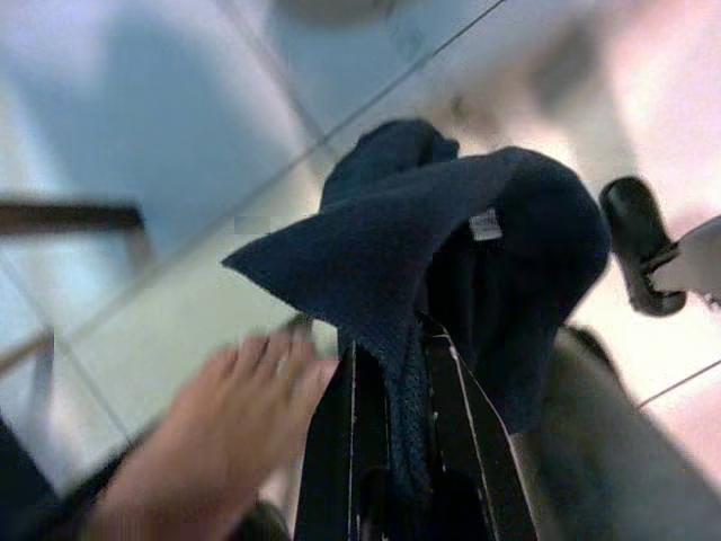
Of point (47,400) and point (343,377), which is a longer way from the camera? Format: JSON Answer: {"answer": "point (47,400)"}
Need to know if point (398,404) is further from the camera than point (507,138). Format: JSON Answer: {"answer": false}
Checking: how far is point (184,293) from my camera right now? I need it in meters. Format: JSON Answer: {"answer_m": 0.764}
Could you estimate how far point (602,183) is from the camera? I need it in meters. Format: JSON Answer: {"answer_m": 0.636}
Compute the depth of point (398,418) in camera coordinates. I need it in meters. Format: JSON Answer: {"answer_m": 0.072}
